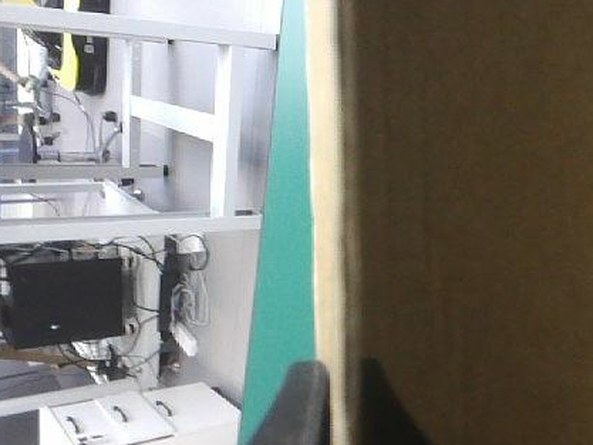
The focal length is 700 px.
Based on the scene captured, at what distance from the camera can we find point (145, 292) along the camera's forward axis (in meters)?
2.396

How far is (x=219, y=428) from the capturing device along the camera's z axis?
1.987 meters

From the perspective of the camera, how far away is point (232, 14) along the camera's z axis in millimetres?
2239

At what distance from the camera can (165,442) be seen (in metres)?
1.898

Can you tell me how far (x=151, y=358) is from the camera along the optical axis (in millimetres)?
2374

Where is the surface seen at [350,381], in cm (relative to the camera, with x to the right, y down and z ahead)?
(0.8, 2.4, 10.5)

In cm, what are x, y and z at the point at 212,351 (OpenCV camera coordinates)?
(-28.1, 43.6, 238.0)

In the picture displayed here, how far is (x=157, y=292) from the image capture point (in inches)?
92.40

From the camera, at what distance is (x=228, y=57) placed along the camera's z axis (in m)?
1.641

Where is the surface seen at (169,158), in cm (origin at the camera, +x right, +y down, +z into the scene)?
(-46.6, -23.6, 262.2)

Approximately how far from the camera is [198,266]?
240.4 centimetres

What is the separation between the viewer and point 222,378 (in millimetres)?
2324
